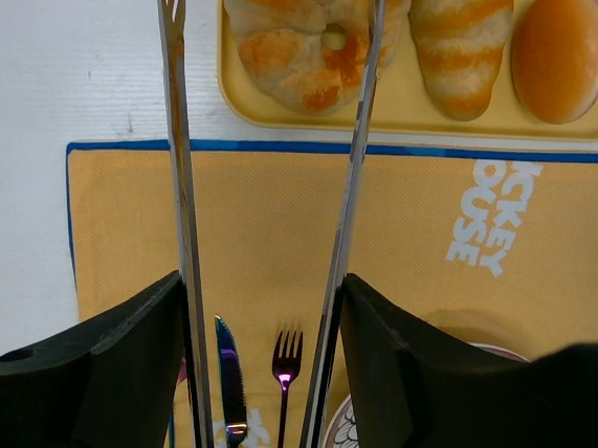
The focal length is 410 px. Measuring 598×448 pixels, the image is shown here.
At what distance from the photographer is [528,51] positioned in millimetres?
279

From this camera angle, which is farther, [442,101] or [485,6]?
[442,101]

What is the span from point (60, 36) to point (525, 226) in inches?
14.49

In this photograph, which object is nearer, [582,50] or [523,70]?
[582,50]

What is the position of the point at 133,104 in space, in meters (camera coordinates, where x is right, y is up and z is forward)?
(-0.114, 0.083, 0.278)

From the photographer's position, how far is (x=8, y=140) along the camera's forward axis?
0.900 feet

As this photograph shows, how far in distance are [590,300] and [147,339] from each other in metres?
0.386

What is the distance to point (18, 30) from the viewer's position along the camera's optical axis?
0.852ft

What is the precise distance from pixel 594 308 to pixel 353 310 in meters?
0.341

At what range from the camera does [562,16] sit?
258 millimetres

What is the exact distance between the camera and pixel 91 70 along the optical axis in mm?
270

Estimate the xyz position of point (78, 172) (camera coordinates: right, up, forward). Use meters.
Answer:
(-0.155, 0.036, 0.280)

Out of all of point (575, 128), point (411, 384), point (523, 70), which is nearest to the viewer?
point (411, 384)

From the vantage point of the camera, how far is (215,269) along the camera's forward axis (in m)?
0.312

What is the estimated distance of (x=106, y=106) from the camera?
27.7 centimetres

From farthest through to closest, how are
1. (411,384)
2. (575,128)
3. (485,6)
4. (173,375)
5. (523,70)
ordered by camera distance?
(575,128) > (523,70) > (485,6) > (173,375) > (411,384)

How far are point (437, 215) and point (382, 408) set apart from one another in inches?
10.03

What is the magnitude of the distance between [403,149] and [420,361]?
25.8cm

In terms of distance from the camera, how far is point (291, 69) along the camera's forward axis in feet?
0.814

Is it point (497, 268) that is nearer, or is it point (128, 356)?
point (128, 356)

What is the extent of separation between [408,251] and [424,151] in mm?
78

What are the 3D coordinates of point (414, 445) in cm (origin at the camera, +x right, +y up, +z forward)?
(1.9, -3.8, 6.9)

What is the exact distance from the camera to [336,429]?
33.3cm
